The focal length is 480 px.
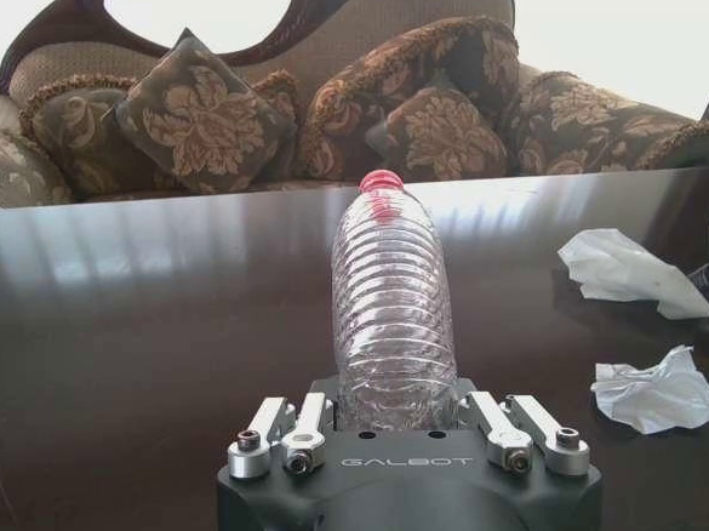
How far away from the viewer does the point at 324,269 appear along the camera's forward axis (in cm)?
36.6

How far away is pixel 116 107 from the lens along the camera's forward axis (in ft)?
3.982

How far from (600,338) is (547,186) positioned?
267 millimetres

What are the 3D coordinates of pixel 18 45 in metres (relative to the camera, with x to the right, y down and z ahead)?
(-0.918, -0.602, 1.344)

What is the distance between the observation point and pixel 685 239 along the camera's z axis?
1.477ft

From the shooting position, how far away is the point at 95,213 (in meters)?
0.411

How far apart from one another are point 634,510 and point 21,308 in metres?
0.362

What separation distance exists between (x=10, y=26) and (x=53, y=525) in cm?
163.7

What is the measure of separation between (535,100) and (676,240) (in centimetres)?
118.8

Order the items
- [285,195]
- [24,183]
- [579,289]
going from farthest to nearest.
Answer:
1. [24,183]
2. [285,195]
3. [579,289]

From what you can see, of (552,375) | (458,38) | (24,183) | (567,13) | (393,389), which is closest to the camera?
(393,389)

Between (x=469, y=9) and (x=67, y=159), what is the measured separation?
1.301 m

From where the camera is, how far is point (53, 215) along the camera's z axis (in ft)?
1.327

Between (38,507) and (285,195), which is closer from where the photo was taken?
(38,507)

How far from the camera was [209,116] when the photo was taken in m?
1.240

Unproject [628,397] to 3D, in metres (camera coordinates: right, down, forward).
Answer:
(0.150, 0.072, 0.255)

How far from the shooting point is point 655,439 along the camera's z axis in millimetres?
244

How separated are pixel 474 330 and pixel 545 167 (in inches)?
47.74

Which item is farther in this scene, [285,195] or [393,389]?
[285,195]

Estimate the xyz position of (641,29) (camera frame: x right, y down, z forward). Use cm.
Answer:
(127.0, -104.2, 209.6)

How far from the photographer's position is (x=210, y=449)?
0.229 metres

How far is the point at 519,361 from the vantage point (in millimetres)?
293

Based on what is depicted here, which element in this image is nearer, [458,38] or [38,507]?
[38,507]
